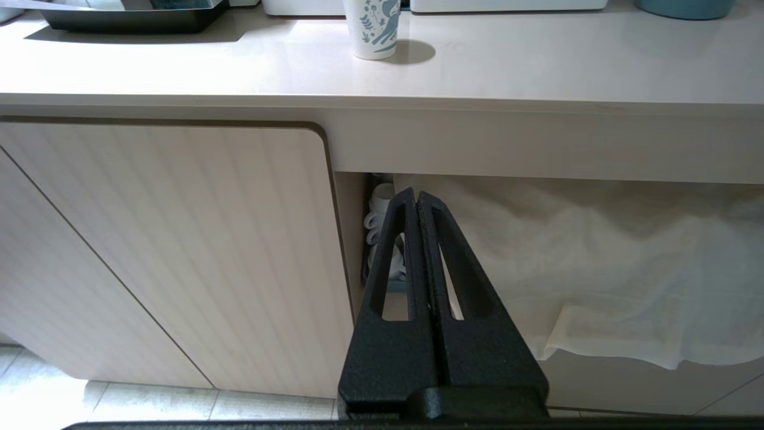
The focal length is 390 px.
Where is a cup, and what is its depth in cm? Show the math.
Position in the image: (375, 36)
Opposite edges: (348, 29), (397, 29)
Apparent size = 397 - 348 = 49 px
Actual size ≈ 5.5 cm
Depth = focal length · actual size / apparent size = 390 · 5.5 / 49 = 43.8 cm
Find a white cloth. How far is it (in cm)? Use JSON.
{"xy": [622, 261], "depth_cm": 68.7}
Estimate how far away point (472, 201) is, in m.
0.725
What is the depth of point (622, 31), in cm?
50.9
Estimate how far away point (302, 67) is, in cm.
45.3
